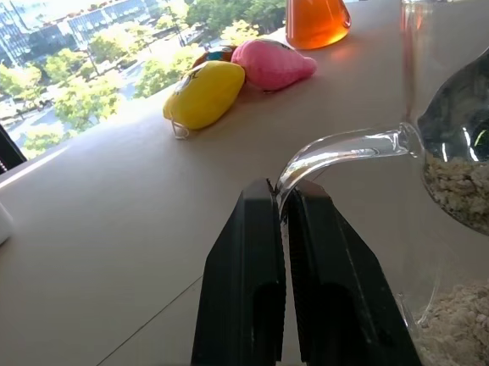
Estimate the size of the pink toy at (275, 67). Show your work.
Real size ≈ 8.5 cm
Endpoints: (236, 48), (299, 80)
Size in the image = √((299 − 236)² + (80 − 48)²) = 71 px
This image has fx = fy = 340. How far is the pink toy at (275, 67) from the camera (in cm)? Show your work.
Distance from the camera = focal length × real size ÷ size in the image = 340 × 8.5 ÷ 71 = 40.7 cm
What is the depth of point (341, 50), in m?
0.435
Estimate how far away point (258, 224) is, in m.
0.074
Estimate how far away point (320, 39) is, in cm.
47.4
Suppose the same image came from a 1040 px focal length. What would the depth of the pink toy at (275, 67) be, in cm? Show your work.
Distance from the camera = focal length × real size ÷ size in the image = 1040 × 8.5 ÷ 71 = 124.5 cm
